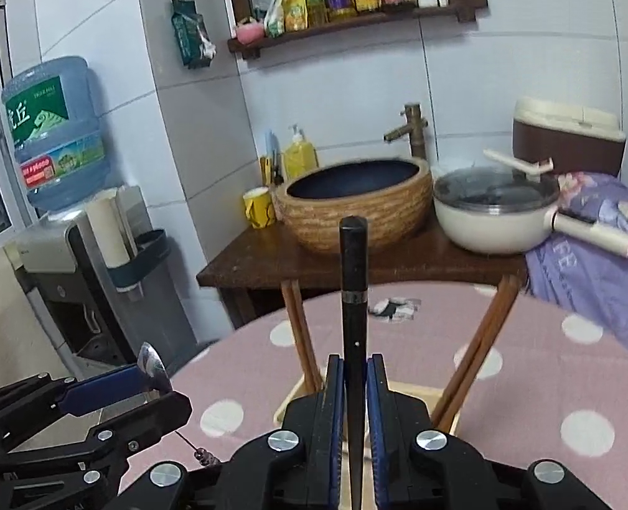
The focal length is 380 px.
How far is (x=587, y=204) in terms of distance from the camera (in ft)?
2.034

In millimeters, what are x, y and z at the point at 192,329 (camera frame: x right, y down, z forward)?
(-406, 243, 1204)

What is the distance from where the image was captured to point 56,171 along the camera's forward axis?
785 mm

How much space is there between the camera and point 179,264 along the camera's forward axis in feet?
3.548

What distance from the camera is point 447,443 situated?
7.4cm

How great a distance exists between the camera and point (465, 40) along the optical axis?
896mm

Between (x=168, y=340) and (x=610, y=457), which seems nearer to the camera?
(x=610, y=457)

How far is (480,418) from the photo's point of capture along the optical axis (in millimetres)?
408

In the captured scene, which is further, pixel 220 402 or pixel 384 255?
pixel 384 255

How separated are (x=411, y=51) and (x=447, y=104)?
7.46 inches

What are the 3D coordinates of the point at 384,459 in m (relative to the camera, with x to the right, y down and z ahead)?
(0.014, 0.045, 0.074)

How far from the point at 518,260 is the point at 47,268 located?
3.766ft

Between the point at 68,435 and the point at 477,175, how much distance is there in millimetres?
1470

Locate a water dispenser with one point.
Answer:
(55, 176)

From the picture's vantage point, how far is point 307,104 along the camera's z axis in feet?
3.763

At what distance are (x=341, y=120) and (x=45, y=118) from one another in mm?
855

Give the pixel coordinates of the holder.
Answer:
(415, 393)

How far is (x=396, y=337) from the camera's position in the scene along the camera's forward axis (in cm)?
59.0

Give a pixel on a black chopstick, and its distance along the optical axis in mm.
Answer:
(353, 338), 124 mm

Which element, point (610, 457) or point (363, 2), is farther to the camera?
point (363, 2)
